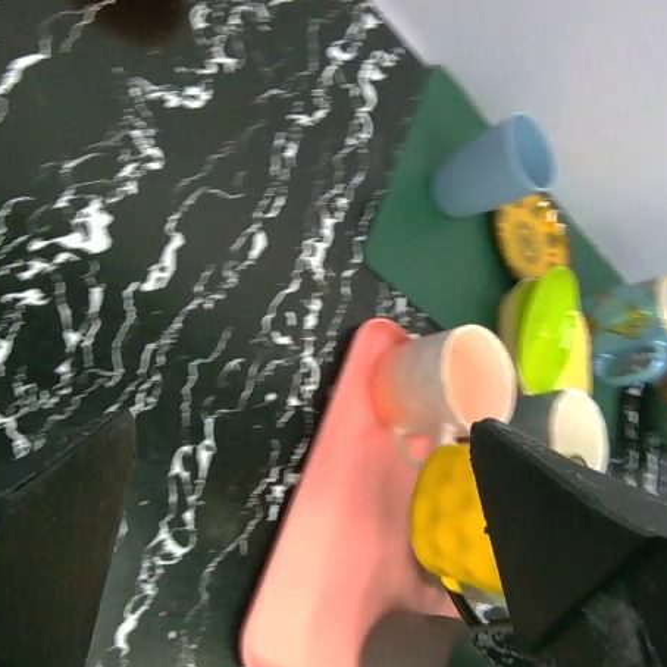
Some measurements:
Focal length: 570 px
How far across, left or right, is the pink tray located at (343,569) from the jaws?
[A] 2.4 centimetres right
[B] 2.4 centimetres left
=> [A] 2.4 centimetres right
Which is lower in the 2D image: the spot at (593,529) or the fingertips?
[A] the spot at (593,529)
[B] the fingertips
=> [A] the spot at (593,529)
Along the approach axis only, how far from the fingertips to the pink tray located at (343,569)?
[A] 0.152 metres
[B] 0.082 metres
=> [B] 0.082 metres
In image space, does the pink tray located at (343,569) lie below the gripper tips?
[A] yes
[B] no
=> [A] yes
